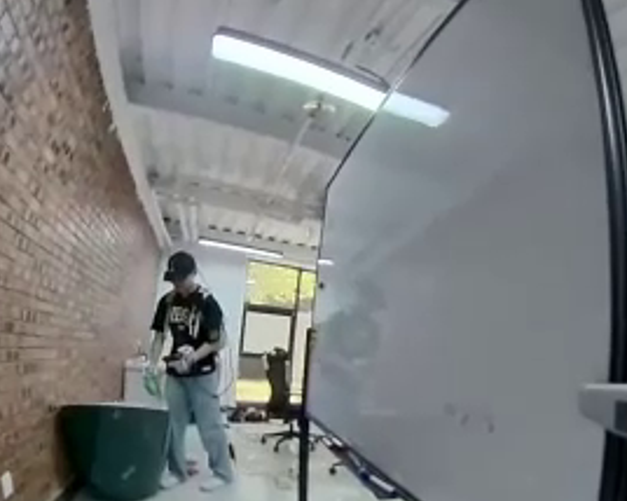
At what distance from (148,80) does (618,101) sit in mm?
2797

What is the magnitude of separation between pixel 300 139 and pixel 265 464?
2.44m

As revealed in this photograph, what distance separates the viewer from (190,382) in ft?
7.32

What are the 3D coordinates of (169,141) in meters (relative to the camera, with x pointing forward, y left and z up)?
(3.171, 1.233, 0.946)

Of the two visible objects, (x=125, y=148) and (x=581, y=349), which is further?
(x=125, y=148)

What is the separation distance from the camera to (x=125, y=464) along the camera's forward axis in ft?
5.62

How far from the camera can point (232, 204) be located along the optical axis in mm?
3835

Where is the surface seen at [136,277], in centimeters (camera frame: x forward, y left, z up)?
(356.8, 175.2, -20.1)

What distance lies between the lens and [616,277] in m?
0.19

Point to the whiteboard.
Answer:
[452, 298]

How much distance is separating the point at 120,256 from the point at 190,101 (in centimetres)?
129.1

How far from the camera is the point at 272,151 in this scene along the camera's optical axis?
10.381ft

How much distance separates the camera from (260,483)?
2.10 m

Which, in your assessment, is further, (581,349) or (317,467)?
(317,467)

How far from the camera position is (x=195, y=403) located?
2228 millimetres

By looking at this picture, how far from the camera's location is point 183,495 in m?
1.88

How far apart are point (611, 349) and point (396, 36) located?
6.784 feet

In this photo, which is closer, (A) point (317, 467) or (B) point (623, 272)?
(B) point (623, 272)
